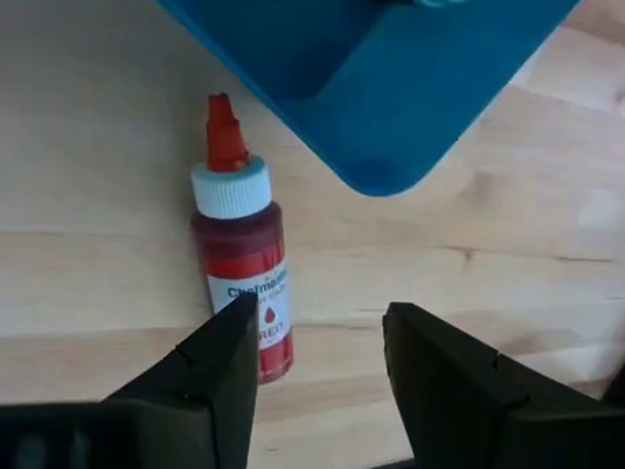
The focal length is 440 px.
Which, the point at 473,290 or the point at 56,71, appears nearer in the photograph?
the point at 56,71

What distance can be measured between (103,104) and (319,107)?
7.6cm

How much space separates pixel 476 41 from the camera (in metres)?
0.130

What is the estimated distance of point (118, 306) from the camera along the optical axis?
18.5cm

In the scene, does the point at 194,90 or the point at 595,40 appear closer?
the point at 194,90

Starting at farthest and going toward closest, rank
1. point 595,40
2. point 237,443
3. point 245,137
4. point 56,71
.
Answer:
point 595,40
point 245,137
point 56,71
point 237,443

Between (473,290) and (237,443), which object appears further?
(473,290)

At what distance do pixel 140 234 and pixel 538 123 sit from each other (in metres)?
0.206

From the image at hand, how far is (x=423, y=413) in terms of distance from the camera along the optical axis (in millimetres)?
84

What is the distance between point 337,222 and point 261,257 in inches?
2.34

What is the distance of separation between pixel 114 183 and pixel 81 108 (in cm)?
2.9

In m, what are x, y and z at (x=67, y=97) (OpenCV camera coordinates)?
(-0.081, -0.045, 0.141)

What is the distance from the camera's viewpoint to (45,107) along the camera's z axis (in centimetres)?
14.0

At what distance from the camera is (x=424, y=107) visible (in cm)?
13.2

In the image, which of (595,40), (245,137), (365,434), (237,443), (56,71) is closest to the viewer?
(237,443)

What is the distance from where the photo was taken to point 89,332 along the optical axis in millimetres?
186

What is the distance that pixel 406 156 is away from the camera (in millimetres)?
130

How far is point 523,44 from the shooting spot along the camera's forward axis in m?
0.126

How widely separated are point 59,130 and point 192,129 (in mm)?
45

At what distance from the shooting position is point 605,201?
11.69 inches

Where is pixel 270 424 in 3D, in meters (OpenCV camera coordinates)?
(-0.026, 0.113, 0.261)

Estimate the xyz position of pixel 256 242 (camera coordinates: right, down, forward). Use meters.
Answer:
(-0.021, 0.003, 0.160)

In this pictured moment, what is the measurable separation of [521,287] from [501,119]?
0.129 m
